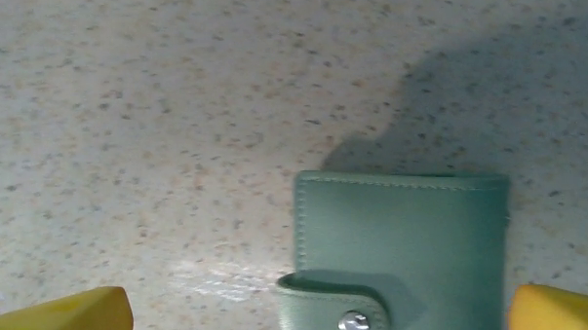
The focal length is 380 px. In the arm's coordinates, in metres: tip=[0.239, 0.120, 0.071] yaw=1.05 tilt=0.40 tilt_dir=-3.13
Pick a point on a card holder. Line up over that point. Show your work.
Card holder: pixel (405, 268)
Going straight down, the gripper lands at: (344, 248)
Offset right in the picture ≈ 0.021 m
Offset up in the picture ≈ -0.005 m
Picture right, in the arm's axes = (cos(yaw), sin(yaw)) = (cos(1.05), sin(1.05)) = (0.498, 0.867)
Picture up, in the arm's axes = (-sin(yaw), cos(yaw)) = (-0.867, 0.498)
Move = offset right × picture right + offset up × picture up = 0.021 × (0.498, 0.867) + (-0.005) × (-0.867, 0.498) = (0.015, 0.016) m
Goal = tip + move = (0.239, 0.120) + (0.015, 0.016) = (0.254, 0.136) m
Distance to move = √(0.015² + 0.016²) = 0.022 m
Lined up before moving (within 0.02 m)? 0.022 ≥ 0.02, so no
